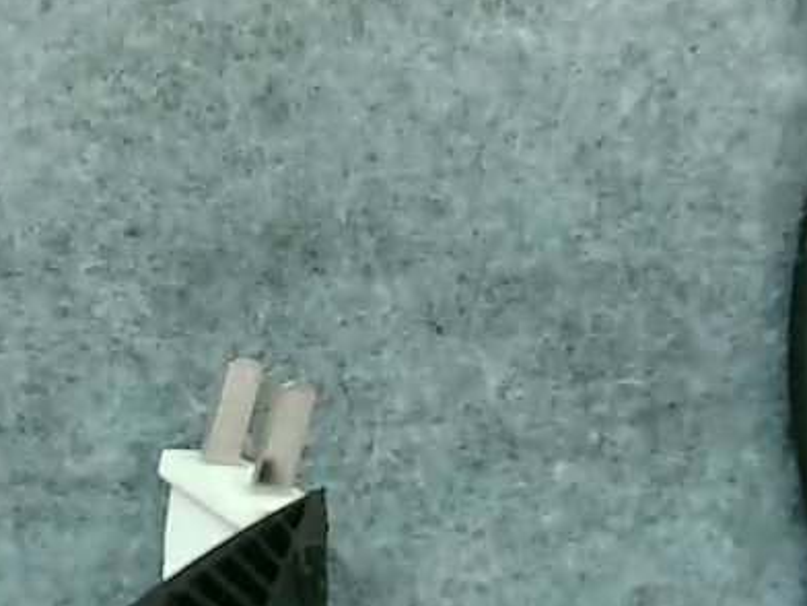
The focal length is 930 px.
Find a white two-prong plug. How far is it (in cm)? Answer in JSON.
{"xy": [221, 491], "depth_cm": 12.5}
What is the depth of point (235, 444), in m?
0.133
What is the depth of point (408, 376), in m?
0.134
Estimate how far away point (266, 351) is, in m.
0.136
